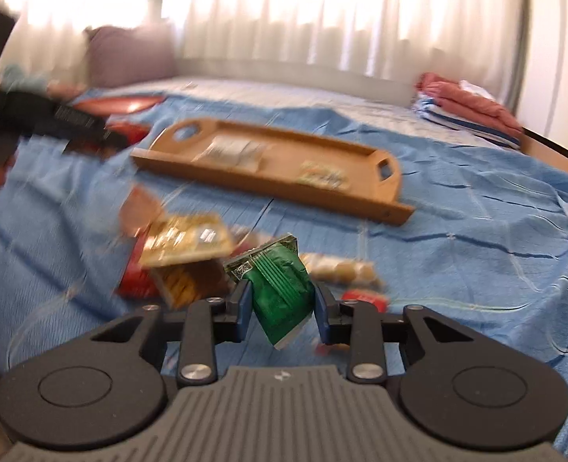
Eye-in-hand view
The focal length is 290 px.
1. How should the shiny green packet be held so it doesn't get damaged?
Grip it gently with light pressure so that the wrapper and whatever is inside don't get crushed.
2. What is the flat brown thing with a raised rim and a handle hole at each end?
A wooden serving tray
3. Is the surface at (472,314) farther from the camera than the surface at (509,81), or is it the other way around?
The surface at (509,81) is more distant.
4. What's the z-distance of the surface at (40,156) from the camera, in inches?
Depth: 14.5 inches.
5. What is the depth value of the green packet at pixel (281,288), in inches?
Estimated at 5.2 inches.
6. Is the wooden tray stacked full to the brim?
No, the tray has only a couple of items in it and plenty of empty space.
